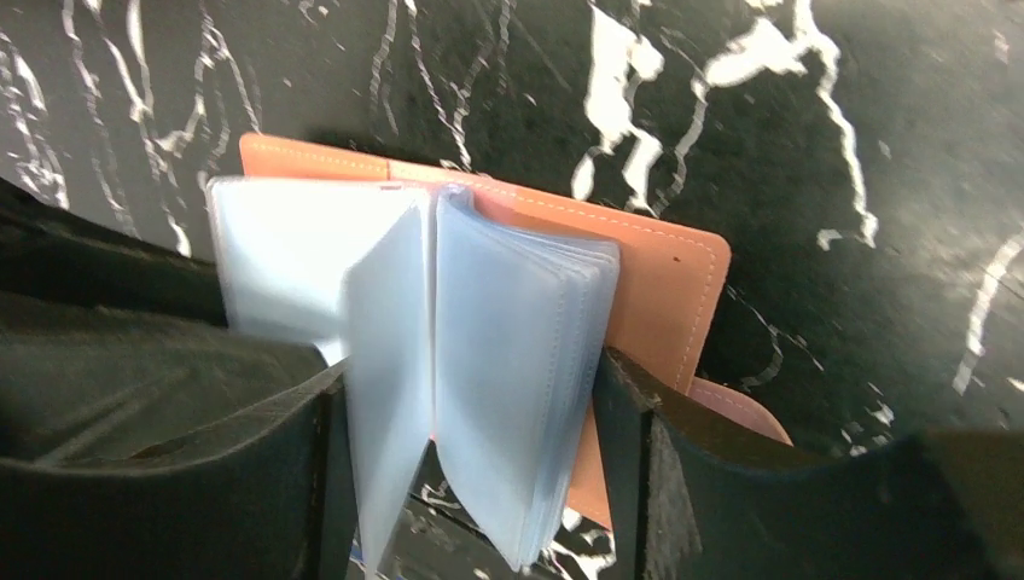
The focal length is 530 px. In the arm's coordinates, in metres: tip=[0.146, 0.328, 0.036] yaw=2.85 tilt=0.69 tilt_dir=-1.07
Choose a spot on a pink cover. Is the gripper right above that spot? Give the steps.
Pink cover: at (665, 278)
Where the gripper would land: (485, 357)
Offset right in the image ~ 0.045 m
Offset up in the image ~ 0.029 m
Image right, in the arm's axes = (cos(yaw), sin(yaw)) = (cos(2.85), sin(2.85)) = (-0.958, 0.287)
Image up, in the arm's axes = (-sin(yaw), cos(yaw)) = (-0.287, -0.958)
Move = offset right * image right + offset up * image up = 0.045 * (-0.958, 0.287) + 0.029 * (-0.287, -0.958) = (-0.051, -0.015) m
Target = tip + move = (0.146, 0.328) + (-0.051, -0.015) = (0.095, 0.313) m
Distance to move = sqrt((-0.051)**2 + (-0.015)**2) = 0.053 m
Lined up (within 0.02 m)? 0.053 >= 0.02, so no
